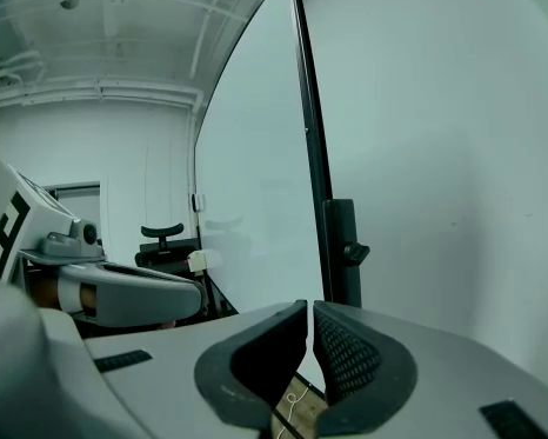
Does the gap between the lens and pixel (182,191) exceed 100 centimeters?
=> yes
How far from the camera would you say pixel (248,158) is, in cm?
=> Maybe 37 centimeters.
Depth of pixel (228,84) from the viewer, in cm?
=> Estimated at 49 centimeters.
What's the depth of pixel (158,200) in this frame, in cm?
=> 229 centimeters.
